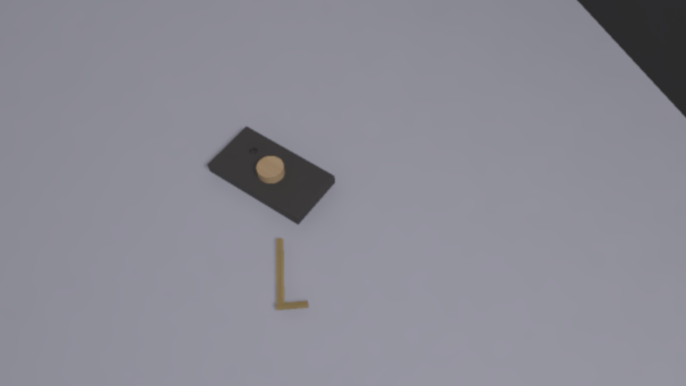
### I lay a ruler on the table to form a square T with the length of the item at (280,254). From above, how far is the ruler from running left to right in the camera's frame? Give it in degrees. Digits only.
0

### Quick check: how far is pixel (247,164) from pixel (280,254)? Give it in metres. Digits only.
0.087

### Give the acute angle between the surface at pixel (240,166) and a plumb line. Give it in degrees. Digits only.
90

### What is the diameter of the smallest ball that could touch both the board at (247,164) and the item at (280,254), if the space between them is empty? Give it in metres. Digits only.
0.018

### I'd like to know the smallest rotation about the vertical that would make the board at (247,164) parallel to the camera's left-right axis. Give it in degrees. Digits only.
36

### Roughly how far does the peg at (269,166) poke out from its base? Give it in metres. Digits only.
0.008

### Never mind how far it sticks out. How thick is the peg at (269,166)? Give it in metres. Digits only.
0.022

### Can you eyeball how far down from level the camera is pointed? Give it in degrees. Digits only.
55

